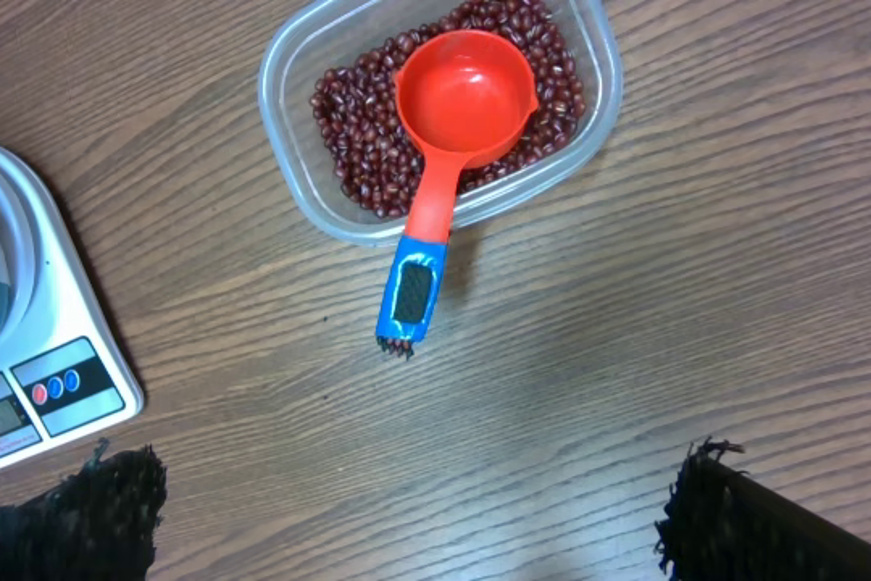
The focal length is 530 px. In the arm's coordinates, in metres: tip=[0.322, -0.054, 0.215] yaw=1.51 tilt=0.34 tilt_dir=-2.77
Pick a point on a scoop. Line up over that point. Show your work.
Scoop: at (465, 79)
Spot straight below the gripper: (480, 303)
Error right in the image ~ -0.008 m
Error up in the image ~ 0.120 m
Image right, in the arm's axes = (cos(yaw), sin(yaw)) = (cos(1.51), sin(1.51)) = (0.061, 0.998)
Image up, in the arm's axes = (-sin(yaw), cos(yaw)) = (-0.998, 0.061)
Move = error right * image right + error up * image up = -0.008 * (0.061, 0.998) + 0.120 * (-0.998, 0.061) = (-0.120, -0.001) m
Goal = tip + move = (0.322, -0.054) + (-0.120, -0.001) = (0.202, -0.055) m
Distance to move = sqrt((-0.120)**2 + (-0.001)**2) = 0.120 m
Lined up before the move (within 0.02 m)? 0.120 >= 0.02, so no
